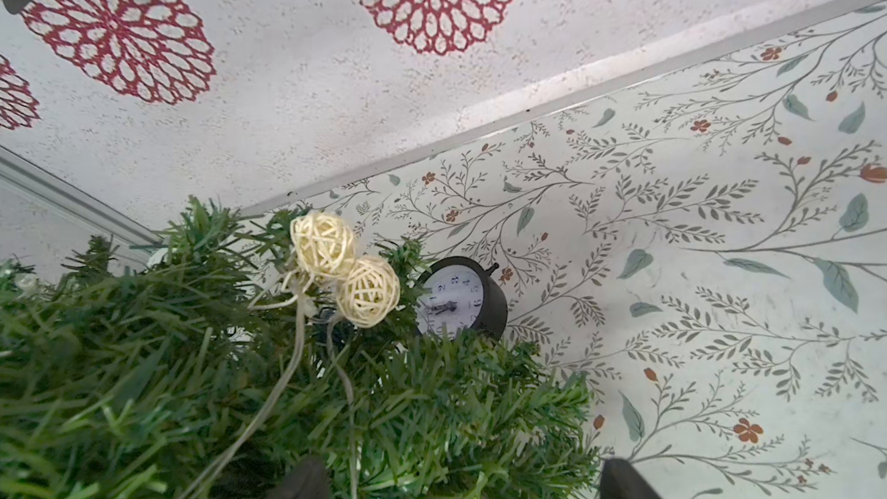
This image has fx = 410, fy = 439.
- My fingers vs the small clock: how far apart, left to right? Report lengths in centimeters.
- My estimate is 0.3 centimetres left.
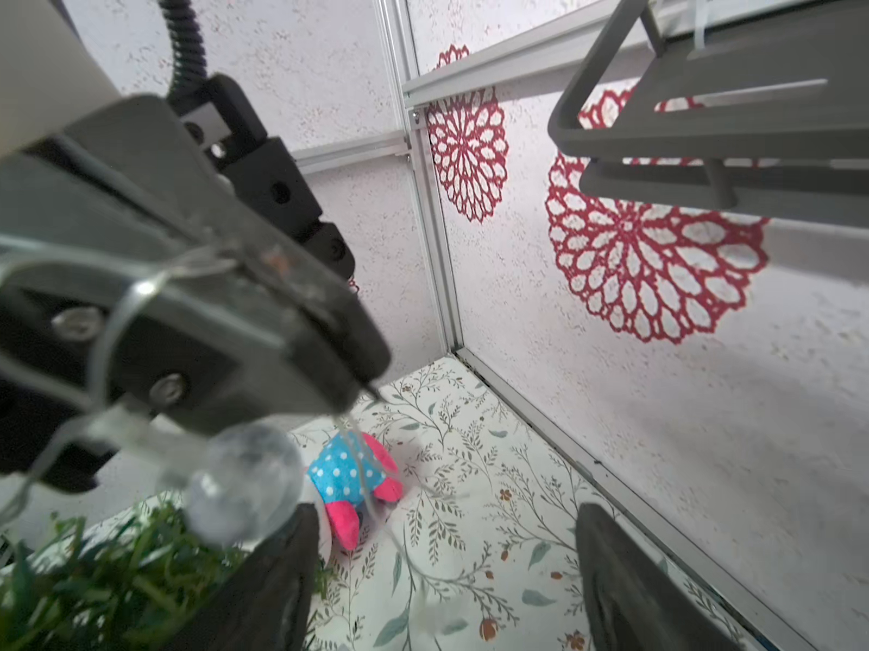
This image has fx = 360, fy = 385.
- My fingers vs the plush toy: how far apart, left to right? Report lengths in centimeters.
- My estimate is 13.5 centimetres left.
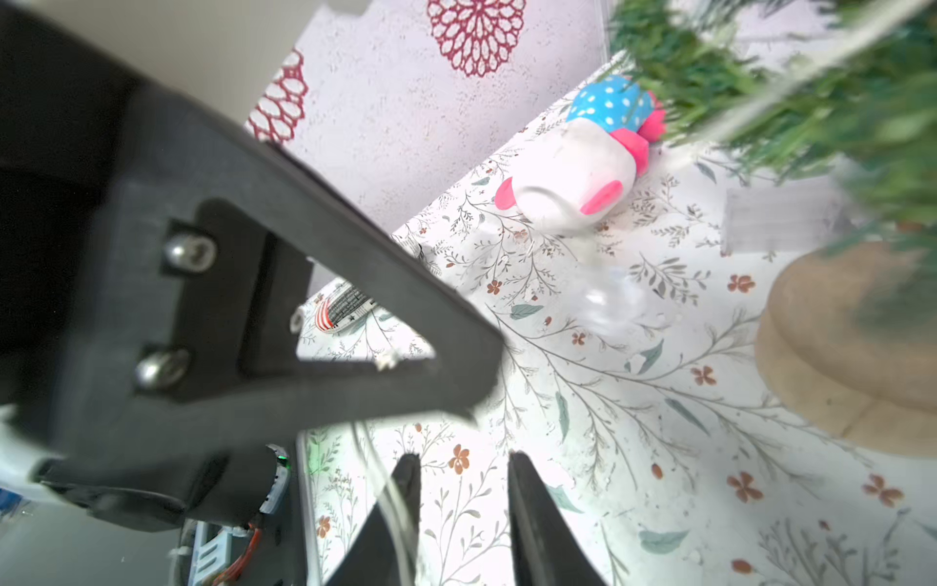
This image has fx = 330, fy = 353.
- My fingers vs the plush toy: how far apart, left to right? Report lengths in centimeters.
- My estimate is 10.8 centimetres right.
